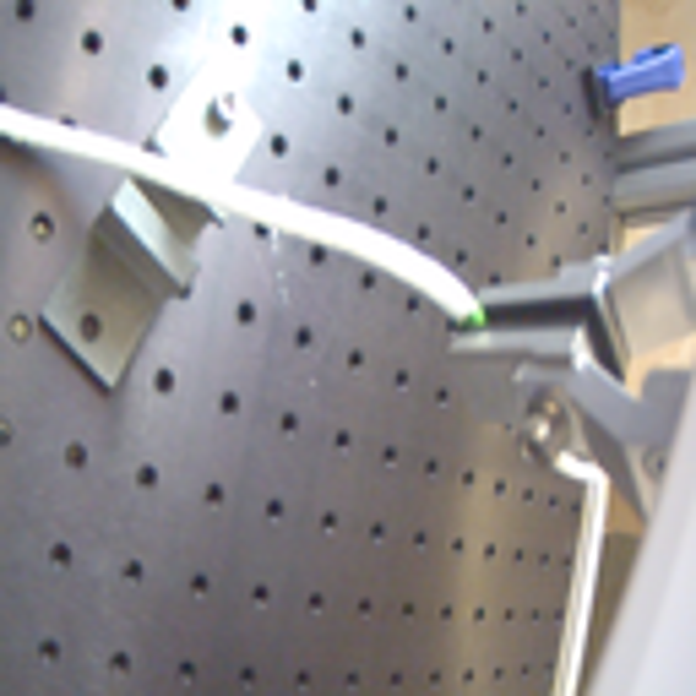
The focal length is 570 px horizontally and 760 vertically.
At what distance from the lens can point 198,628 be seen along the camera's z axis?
19.1 centimetres

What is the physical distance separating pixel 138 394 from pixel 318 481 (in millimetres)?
75

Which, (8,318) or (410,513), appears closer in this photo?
(8,318)

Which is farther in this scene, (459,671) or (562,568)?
(562,568)

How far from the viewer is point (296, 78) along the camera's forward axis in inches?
8.84

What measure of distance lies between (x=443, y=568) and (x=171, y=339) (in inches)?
5.90

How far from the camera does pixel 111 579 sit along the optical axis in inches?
6.82

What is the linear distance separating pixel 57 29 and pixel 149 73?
0.042 metres

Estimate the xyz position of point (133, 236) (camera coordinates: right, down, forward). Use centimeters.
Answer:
(-6.2, -2.5, 15.2)

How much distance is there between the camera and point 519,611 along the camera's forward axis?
296 mm

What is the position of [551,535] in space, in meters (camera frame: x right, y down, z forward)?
(0.115, 0.080, 0.311)

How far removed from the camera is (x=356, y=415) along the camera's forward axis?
0.230 meters

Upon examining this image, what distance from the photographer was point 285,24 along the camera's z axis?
20.8cm

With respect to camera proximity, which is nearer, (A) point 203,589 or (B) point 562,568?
(A) point 203,589

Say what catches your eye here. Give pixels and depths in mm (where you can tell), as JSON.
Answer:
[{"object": "fixture", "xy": [133, 252], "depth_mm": 160}, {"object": "cable", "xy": [301, 220]}]

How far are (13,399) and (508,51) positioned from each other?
0.264m

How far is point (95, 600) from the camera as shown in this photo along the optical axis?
17.0cm

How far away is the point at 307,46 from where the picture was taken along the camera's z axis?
0.213 metres
